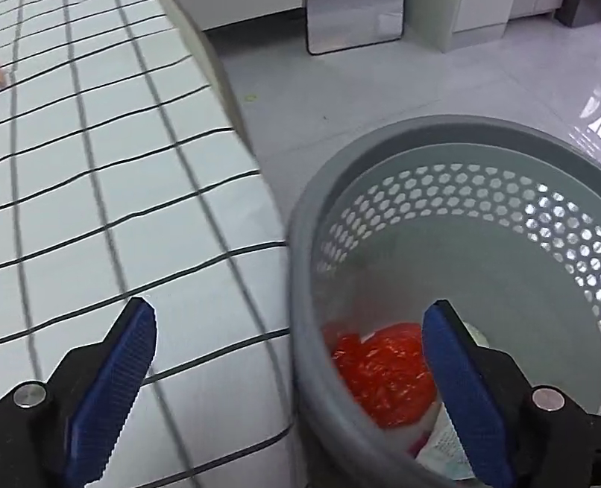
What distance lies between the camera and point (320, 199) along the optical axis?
0.793 ft

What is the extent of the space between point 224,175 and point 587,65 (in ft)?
6.814

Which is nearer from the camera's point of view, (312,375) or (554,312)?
(312,375)

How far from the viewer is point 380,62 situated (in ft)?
4.936

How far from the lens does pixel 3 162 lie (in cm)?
21.9

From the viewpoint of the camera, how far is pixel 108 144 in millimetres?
228

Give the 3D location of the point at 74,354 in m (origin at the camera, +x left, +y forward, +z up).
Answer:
(0.048, 0.088, -0.025)

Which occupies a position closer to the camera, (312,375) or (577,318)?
(312,375)

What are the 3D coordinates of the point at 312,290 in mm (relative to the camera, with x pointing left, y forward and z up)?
(-5, 211, -22)

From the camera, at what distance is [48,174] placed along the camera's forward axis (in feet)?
0.705

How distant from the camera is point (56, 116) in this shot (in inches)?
9.48

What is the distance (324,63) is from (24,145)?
1400mm

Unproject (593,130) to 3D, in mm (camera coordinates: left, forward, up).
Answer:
(-1068, 1379, 377)

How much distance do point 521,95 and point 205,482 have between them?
5.476ft

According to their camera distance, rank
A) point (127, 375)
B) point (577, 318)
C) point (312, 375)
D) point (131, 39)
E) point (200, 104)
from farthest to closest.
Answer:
point (577, 318)
point (131, 39)
point (200, 104)
point (312, 375)
point (127, 375)

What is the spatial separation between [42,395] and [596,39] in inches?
99.63

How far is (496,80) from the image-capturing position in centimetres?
149.6

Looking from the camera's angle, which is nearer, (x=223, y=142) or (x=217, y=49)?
(x=223, y=142)

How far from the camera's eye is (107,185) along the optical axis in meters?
0.211

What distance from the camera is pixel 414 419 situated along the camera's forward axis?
0.368m

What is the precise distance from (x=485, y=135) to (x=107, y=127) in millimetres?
247

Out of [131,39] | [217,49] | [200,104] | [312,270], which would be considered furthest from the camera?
[217,49]

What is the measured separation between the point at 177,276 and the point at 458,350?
0.124 meters
